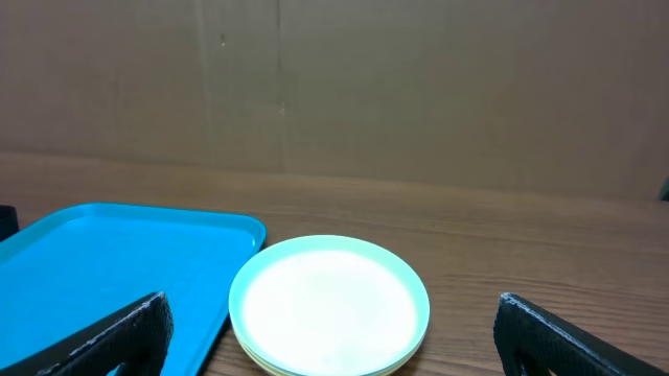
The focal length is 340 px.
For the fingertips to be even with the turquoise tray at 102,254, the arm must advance 25.8 cm.
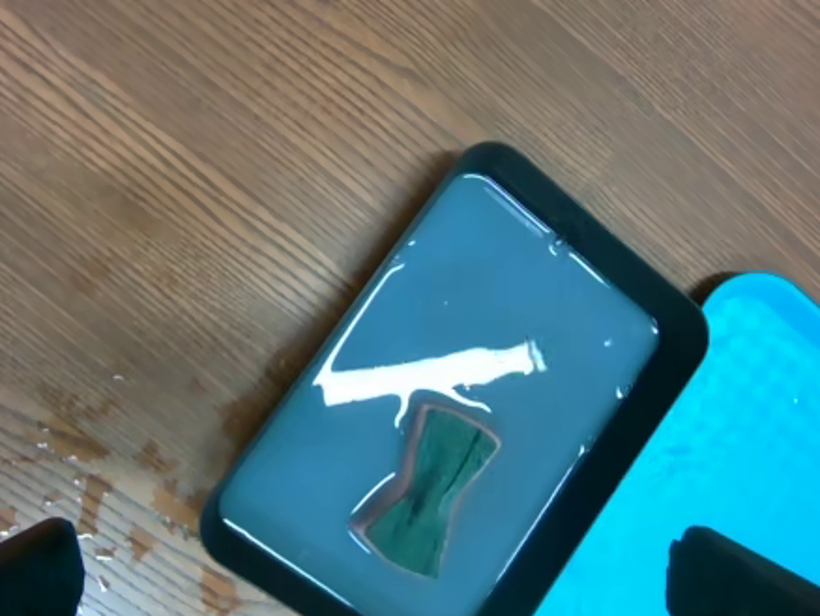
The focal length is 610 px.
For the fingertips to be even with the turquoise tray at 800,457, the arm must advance 26.6 cm.
